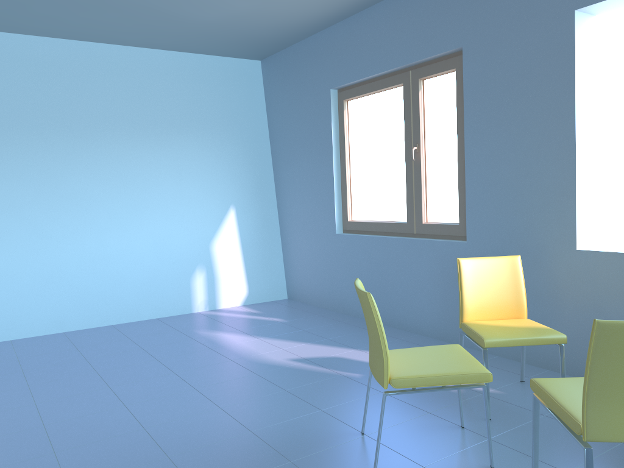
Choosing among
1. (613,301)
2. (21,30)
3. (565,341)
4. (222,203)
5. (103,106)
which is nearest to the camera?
(565,341)

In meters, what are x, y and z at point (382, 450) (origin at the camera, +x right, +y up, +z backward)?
(0.29, -0.90, -2.25)

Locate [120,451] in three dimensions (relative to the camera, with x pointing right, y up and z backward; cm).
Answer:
(-83, -94, -234)

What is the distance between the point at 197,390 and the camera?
9.98 feet

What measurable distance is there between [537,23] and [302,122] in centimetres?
250

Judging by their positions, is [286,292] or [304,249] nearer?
[304,249]

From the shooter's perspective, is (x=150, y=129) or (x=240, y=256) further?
(x=240, y=256)

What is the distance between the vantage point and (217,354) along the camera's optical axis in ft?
12.2

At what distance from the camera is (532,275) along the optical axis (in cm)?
317

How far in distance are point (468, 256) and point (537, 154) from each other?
808 mm

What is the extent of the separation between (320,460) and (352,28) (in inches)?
134

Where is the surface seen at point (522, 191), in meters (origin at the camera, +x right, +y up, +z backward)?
(1.24, 0.25, -3.18)

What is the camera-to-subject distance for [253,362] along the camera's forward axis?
3.51 meters

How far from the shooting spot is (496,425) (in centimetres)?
244

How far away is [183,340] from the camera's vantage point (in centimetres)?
414

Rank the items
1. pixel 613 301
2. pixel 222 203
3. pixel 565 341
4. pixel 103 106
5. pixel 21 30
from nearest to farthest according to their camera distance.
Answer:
pixel 565 341, pixel 613 301, pixel 21 30, pixel 103 106, pixel 222 203

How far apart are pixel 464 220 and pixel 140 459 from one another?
2.45 m

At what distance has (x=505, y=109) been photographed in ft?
10.6

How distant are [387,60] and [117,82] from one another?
2.47 m

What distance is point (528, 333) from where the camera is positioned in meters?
2.54

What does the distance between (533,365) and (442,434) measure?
1127 mm

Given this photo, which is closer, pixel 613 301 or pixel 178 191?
pixel 613 301

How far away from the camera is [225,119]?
5.42 metres
